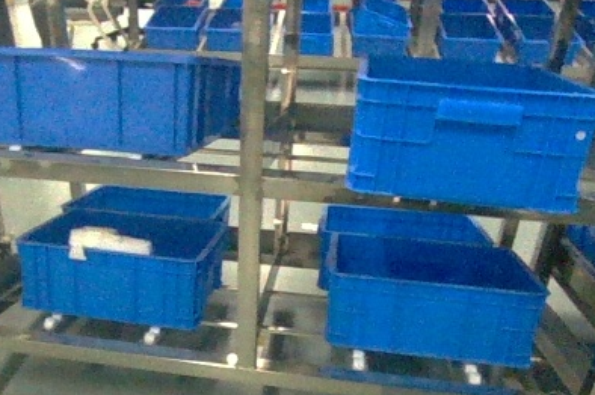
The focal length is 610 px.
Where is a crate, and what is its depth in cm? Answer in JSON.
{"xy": [494, 134], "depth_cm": 81.9}
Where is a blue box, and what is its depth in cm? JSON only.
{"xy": [464, 302], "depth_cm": 120.7}
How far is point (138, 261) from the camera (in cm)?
129.0
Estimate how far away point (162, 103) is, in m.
1.044
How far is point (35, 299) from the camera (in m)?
1.382
